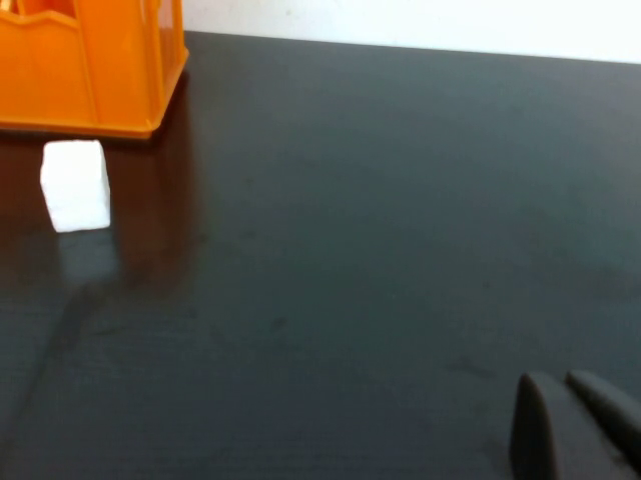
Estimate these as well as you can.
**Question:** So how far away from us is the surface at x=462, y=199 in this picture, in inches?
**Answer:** about 14.8 in

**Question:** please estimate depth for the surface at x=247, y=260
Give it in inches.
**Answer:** about 12.4 in

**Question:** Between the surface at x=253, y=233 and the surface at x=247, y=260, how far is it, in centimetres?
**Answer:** about 2.3 cm

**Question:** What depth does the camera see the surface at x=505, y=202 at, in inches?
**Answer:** about 14.9 in

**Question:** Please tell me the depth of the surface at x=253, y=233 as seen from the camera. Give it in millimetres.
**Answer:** about 333 mm

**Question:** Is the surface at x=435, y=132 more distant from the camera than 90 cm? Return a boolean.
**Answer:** false

